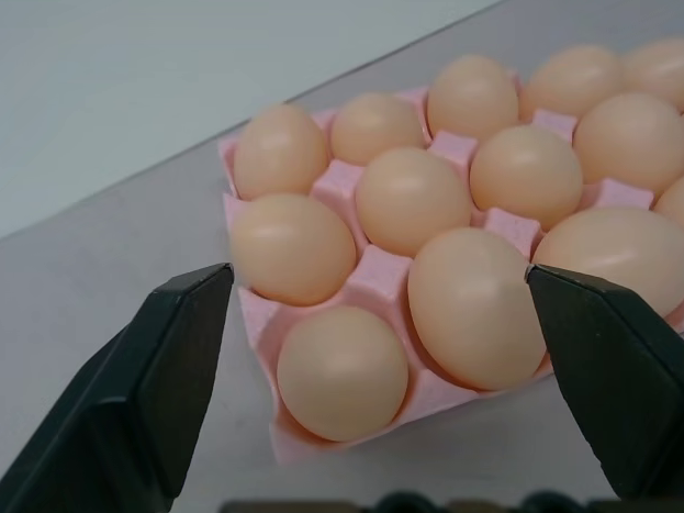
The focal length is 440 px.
distance between pixel (620,274) and the egg located at (342,371) (centimeters):
9
pixel (145,224) z distance from camera (centimeters):
21
distance from camera to pixel (164,255) (centimeters):
19
estimated depth of pixel (528,240) (centimeters):
15
depth reading for the egg located at (342,371) (centimeters):
12
pixel (620,274)/pixel (404,109) farther from lens:
pixel (404,109)
